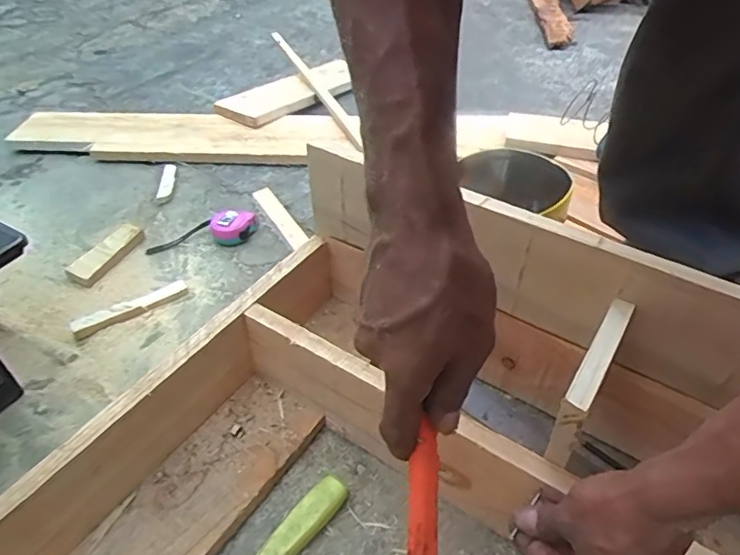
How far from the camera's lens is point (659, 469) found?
0.318m

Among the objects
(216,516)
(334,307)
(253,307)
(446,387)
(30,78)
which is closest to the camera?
(446,387)

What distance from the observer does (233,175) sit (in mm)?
939

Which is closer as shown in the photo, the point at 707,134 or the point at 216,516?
the point at 707,134

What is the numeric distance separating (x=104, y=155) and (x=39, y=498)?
0.680 meters

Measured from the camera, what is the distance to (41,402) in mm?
612

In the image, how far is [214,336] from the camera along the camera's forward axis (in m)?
0.534

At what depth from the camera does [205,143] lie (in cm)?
98.1

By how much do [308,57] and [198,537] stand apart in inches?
44.22

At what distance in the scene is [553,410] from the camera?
591mm

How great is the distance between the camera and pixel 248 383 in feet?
1.985

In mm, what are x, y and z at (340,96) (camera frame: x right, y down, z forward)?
(-59, -364, 1115)

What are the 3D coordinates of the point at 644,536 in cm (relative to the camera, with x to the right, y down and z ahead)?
(16.0, 15.1, 32.1)

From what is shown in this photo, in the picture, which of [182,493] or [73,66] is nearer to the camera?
[182,493]

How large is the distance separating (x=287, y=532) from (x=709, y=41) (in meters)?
0.512

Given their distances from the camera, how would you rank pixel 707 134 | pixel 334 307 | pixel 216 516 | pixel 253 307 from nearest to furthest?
1. pixel 707 134
2. pixel 216 516
3. pixel 253 307
4. pixel 334 307

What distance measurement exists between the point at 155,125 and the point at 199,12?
30.34 inches

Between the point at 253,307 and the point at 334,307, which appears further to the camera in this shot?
the point at 334,307

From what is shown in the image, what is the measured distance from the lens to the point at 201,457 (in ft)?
1.783

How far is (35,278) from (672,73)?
0.767 metres

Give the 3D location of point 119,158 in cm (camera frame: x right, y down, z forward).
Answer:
(-43.2, -20.4, 95.4)

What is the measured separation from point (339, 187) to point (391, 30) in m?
0.319

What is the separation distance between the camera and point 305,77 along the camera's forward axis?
3.786 ft
